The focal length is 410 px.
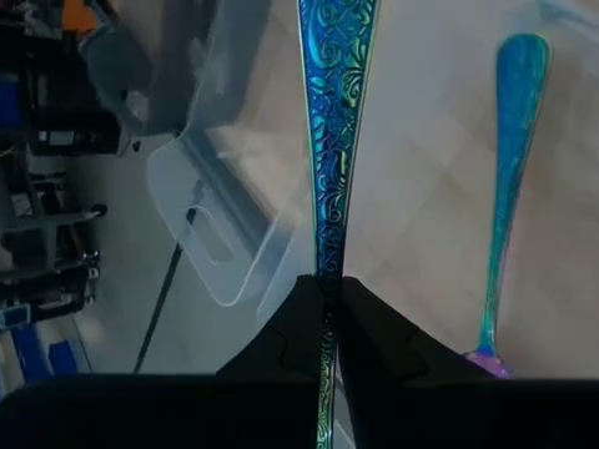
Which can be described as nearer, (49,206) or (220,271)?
(220,271)

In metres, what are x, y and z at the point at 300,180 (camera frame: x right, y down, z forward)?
(0.000, -0.032, 0.294)

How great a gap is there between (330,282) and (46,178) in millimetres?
4447

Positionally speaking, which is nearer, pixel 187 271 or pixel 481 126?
pixel 481 126

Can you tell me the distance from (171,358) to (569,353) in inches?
114.06

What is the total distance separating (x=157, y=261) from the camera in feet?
8.832

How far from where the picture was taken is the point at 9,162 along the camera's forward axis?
3256 mm

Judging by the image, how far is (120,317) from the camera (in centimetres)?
346.5

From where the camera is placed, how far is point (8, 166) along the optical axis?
3244 millimetres

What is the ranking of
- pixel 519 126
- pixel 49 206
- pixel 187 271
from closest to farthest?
pixel 519 126, pixel 187 271, pixel 49 206

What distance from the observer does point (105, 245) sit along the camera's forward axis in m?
3.462

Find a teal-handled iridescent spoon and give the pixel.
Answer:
(332, 137)

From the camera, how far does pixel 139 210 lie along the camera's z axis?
280.3cm

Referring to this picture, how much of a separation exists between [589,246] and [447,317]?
79 millimetres

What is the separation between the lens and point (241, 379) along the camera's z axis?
0.117ft

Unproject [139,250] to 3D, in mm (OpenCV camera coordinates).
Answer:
(-1160, 185, 2911)

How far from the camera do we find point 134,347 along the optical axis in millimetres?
3306

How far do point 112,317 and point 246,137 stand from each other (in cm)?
377.8
